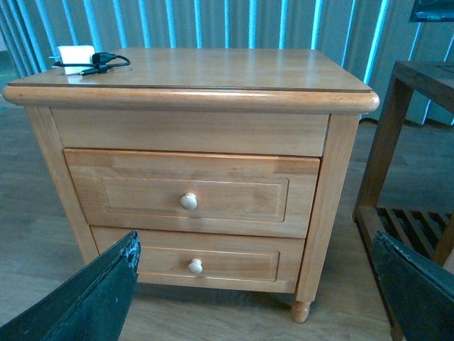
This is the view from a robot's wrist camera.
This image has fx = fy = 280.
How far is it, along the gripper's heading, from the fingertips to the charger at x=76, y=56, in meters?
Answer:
Around 0.353m.
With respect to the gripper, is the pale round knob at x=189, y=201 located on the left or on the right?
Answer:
Left.
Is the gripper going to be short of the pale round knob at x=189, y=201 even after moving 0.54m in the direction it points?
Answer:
No.
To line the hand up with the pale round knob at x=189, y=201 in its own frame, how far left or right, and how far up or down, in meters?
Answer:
Left 0.067m, down 0.177m.
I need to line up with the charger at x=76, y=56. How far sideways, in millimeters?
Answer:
Left 225mm.
